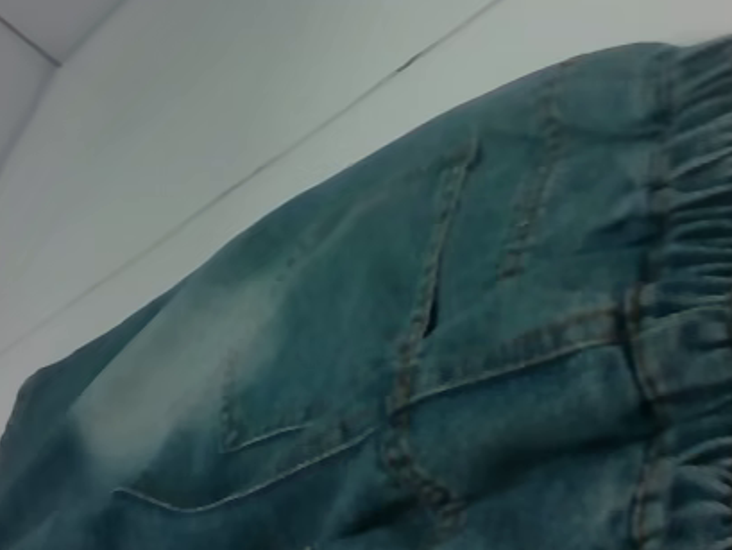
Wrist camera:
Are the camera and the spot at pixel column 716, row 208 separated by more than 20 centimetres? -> Yes
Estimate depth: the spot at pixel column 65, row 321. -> Roughly 70.8 centimetres
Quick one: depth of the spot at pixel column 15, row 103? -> Roughly 126.4 centimetres
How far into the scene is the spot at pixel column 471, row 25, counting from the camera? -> Roughly 51.0 centimetres
